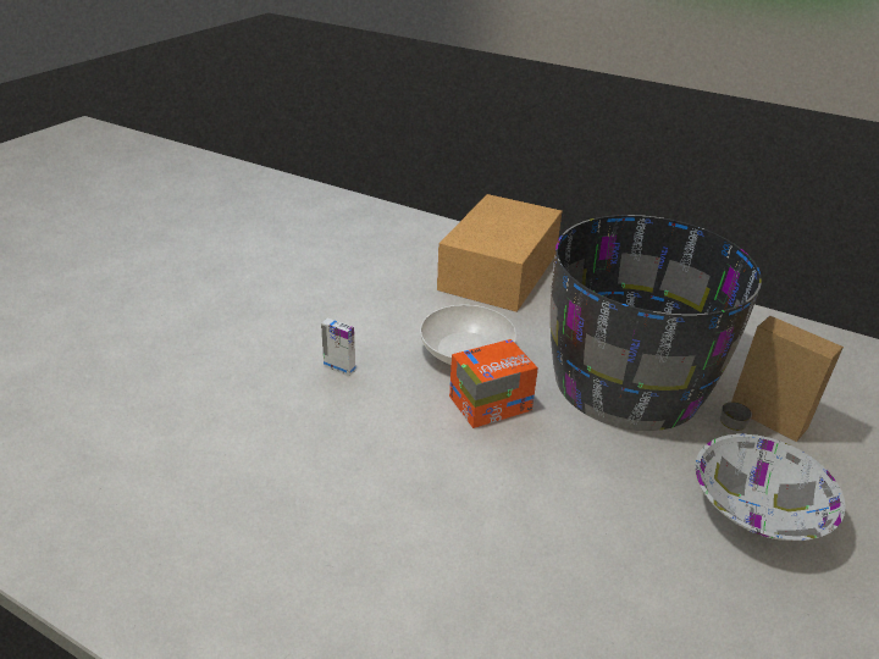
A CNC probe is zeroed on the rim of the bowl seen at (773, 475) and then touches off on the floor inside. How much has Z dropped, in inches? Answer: 1.4 in.
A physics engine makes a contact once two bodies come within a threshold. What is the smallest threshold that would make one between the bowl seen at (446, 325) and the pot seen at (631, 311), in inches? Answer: 1.8 in.
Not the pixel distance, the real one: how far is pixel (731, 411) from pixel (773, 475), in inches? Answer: 4.5 in.
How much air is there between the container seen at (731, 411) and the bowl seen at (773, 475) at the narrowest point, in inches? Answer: 2.1 in.
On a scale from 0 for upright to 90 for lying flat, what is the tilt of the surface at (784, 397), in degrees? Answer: 0°.
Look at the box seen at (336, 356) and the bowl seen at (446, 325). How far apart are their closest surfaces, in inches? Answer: 3.4 in.
